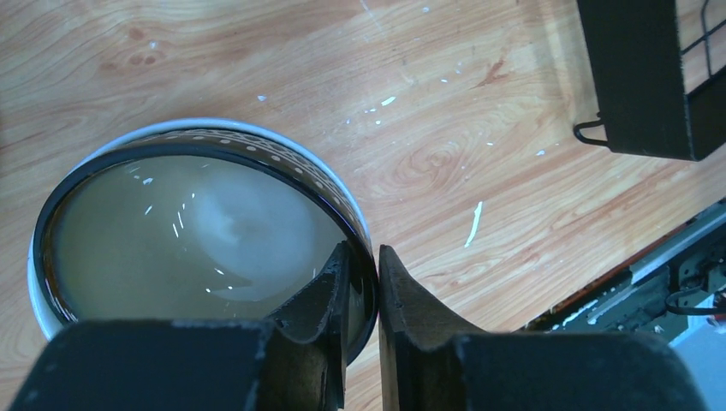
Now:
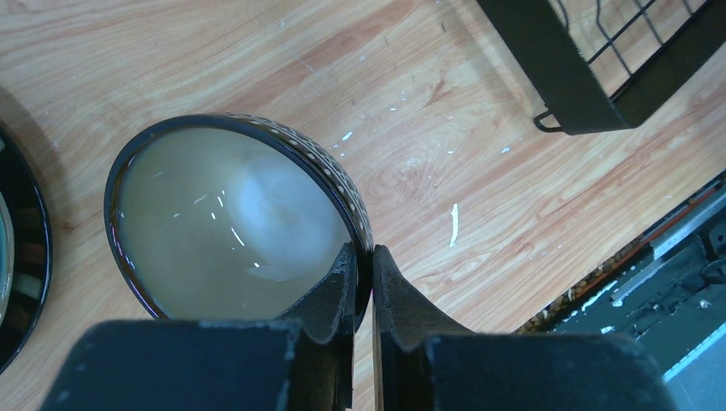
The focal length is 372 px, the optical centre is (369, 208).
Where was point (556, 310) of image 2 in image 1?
[537, 322]
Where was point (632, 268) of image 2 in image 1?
[612, 289]
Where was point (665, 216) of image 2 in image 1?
[649, 244]
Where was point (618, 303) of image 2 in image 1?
[592, 321]
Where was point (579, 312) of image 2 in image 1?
[559, 327]
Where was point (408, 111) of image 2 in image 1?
[459, 87]
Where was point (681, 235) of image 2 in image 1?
[656, 264]
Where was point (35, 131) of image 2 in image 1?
out of view
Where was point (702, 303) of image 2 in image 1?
[656, 328]
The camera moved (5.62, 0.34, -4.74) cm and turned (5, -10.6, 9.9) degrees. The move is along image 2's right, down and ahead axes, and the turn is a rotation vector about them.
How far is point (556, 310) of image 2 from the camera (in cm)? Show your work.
Same point in image 1: (537, 322)
Lens distortion: small
With the camera's turn undone = (537, 322) rotated by (-5, 10.6, -9.9) degrees = (659, 332)
Shift in x = 659 - 556 = 103 px
Pixels from centre = 659 - 369 = 290 px
Depth = (focal length * move right - pixels from centre * move ahead) / shift = (372 * 5.62 - 290 * (-4.74)) / 103 = (2090.64 - (-1374.6)) / 103 = 3465.24 / 103 = 33.6 cm
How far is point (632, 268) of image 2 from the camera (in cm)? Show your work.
Same point in image 1: (612, 289)
Lens distortion: small
With the camera's turn undone = (612, 289) rotated by (-5, 10.6, -9.9) degrees = (748, 282)
Shift in x = 748 - 632 = 116 px
Pixels from centre = 748 - 369 = 379 px
Depth = (focal length * move right - pixels from centre * move ahead) / shift = (372 * 5.62 - 379 * (-4.74)) / 116 = (2090.64 - (-1796.46)) / 116 = 3887.1 / 116 = 33.5 cm
